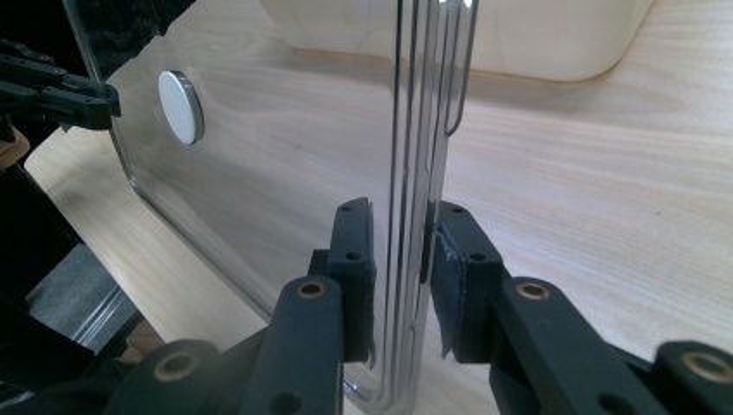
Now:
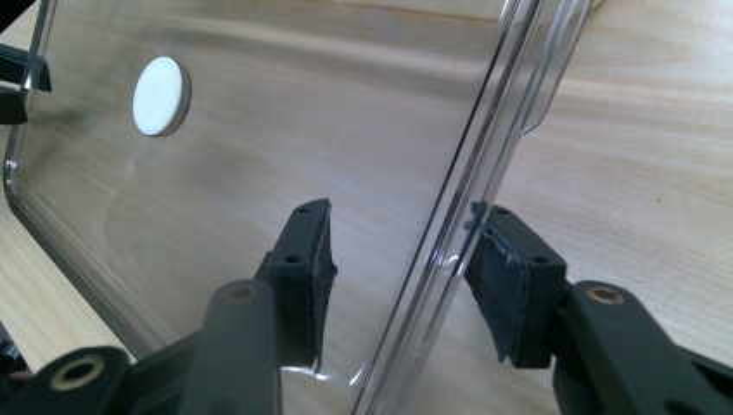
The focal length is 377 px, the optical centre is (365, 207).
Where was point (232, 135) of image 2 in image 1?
[316, 162]
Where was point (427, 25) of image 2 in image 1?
[475, 79]
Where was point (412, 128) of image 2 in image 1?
[464, 159]
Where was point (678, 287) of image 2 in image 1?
[672, 276]
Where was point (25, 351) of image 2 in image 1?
[155, 323]
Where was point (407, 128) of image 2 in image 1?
[460, 159]
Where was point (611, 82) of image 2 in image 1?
[622, 125]
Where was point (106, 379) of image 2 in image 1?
on the gripper
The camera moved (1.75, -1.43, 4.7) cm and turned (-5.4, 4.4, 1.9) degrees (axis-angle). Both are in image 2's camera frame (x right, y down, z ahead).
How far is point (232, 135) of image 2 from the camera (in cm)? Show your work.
Match in image 1: (316, 162)
Lens distortion: small
Without the rotation = (316, 162) rotated by (5.4, -4.4, -1.9) degrees = (283, 127)
Disparity in x = 283 - 232 = 51 px
Pixels from centre = 283 - 365 = -82 px
Depth = (focal length * move right - pixels from centre * move ahead) / disparity = (377 * 1.75 - (-82) * 4.7) / 51 = (659.75 - (-385.4)) / 51 = 1045.15 / 51 = 20.5 cm
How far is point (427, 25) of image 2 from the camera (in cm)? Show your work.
Match in image 1: (475, 79)
Lens distortion: small
Without the rotation = (475, 79) rotated by (5.4, -4.4, -1.9) degrees = (443, 38)
Disparity in x = 443 - 427 = 16 px
Pixels from centre = 443 - 365 = 78 px
Depth = (focal length * move right - pixels from centre * move ahead) / disparity = (377 * 1.75 - 78 * 4.7) / 16 = (659.75 - 366.6) / 16 = 293.15 / 16 = 18.3 cm
